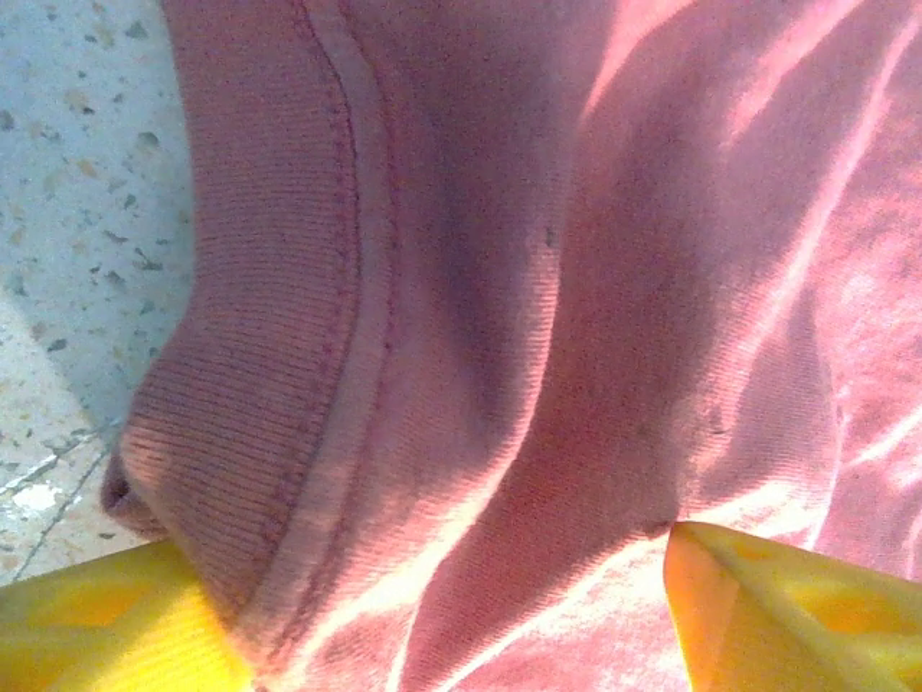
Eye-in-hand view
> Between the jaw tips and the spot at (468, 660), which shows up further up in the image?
The jaw tips.
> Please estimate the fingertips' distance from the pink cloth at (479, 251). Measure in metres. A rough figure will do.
About 0.05 meters.
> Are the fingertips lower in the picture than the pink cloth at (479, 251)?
Yes.
